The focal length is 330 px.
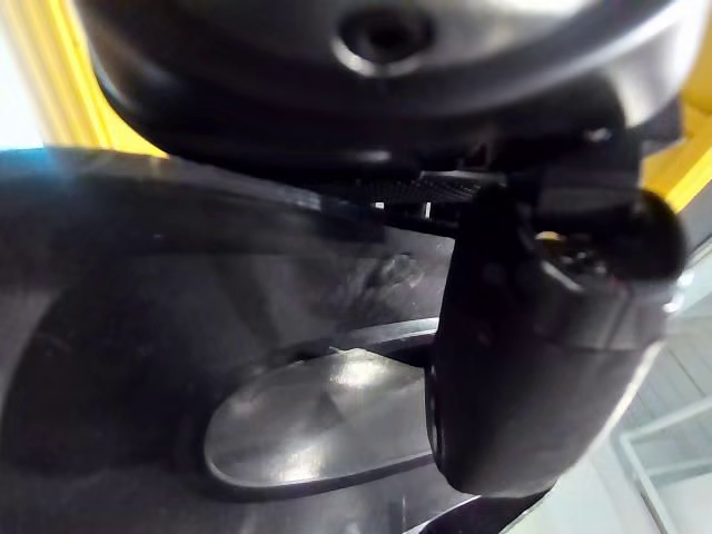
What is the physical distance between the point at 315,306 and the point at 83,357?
52 mm

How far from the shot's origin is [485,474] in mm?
78

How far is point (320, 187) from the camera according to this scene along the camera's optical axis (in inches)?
2.62

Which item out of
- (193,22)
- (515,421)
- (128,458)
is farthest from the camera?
(128,458)

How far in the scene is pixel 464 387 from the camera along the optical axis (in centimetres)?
7.3

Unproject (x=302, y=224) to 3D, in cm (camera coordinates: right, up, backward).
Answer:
(-1.6, 1.4, -7.4)

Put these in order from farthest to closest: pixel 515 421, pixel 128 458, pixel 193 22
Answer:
pixel 128 458, pixel 515 421, pixel 193 22

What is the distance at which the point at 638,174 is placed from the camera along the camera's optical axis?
0.160 feet

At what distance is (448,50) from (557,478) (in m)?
0.09

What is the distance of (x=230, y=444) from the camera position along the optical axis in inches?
4.03

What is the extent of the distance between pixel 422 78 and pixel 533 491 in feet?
0.29

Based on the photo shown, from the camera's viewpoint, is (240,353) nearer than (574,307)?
No

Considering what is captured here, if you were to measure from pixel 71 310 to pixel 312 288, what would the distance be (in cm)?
5.0

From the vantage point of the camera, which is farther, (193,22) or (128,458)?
(128,458)

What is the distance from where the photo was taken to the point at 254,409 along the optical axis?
100 millimetres

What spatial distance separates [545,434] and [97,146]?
1.211ft

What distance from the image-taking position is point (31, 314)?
0.207ft

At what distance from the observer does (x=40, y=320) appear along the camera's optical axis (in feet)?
0.21

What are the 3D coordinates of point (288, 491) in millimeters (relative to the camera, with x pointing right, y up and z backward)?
(-29, -71, -117)

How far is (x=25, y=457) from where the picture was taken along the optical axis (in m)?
0.07

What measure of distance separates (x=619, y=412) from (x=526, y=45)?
64 millimetres

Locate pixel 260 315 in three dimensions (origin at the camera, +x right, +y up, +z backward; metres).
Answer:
(-0.029, -0.007, -0.086)

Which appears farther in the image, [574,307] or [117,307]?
[117,307]
